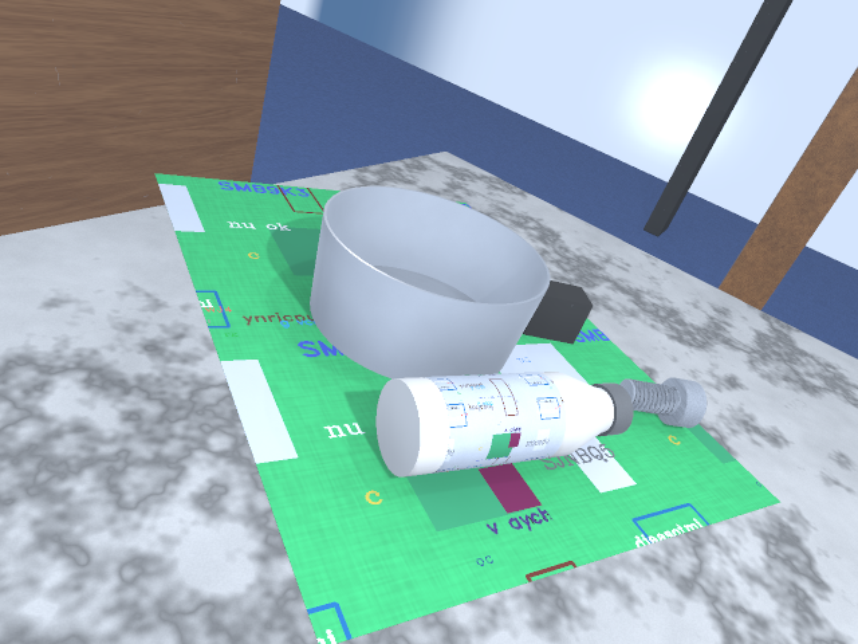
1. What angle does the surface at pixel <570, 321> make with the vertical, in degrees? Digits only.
0
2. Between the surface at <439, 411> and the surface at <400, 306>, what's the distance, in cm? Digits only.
7
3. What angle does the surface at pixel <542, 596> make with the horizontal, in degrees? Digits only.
0
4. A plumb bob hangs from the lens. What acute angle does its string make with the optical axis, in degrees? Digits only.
60
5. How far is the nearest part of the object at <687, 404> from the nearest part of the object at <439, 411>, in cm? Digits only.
3
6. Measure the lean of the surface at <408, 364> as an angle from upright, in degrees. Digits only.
5
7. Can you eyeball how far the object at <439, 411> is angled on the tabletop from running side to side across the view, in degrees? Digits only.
25
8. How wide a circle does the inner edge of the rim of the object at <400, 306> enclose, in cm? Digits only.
14
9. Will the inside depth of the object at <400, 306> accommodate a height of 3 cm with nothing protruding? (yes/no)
yes
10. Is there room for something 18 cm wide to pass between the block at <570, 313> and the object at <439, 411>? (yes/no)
no
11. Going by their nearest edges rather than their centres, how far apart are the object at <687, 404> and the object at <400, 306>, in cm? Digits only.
7
